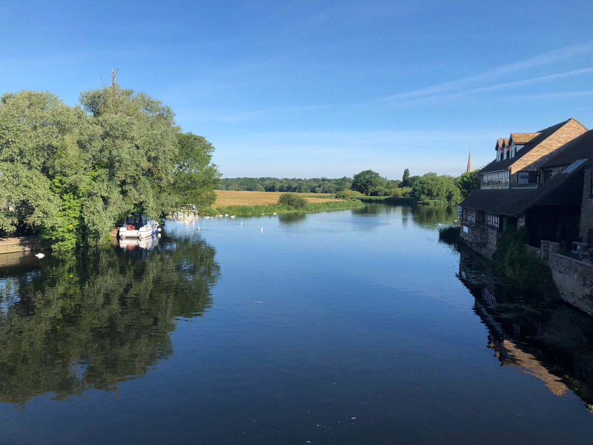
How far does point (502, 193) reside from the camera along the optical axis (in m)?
37.8

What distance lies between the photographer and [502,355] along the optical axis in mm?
16246

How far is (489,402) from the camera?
12.7 m

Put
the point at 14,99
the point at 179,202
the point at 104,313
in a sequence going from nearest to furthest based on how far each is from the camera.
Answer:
the point at 104,313 < the point at 14,99 < the point at 179,202

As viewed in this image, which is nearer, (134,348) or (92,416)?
(92,416)

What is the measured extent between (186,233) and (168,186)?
6491 mm

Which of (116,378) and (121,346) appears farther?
(121,346)

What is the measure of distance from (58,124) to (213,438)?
35.7 m

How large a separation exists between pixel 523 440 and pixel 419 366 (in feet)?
15.2

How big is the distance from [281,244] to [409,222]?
35128mm

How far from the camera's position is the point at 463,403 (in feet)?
41.1

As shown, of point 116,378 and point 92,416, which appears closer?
point 92,416

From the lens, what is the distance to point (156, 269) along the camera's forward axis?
1249 inches

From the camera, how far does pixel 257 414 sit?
1195 cm

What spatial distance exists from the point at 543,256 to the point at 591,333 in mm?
7645

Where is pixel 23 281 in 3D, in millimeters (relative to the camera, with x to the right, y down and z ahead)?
(-17683, 3839, 26883)

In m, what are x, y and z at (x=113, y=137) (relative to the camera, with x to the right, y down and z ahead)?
(-17.33, -7.99, 39.16)

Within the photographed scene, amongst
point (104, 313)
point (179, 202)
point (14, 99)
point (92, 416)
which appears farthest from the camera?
point (179, 202)

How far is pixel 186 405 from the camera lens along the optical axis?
12.4 m

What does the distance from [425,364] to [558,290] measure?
1289cm

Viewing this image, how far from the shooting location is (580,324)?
1938cm

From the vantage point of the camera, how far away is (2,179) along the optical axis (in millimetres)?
32261

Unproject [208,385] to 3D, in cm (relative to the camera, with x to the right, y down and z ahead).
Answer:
(-289, 534, 1356)
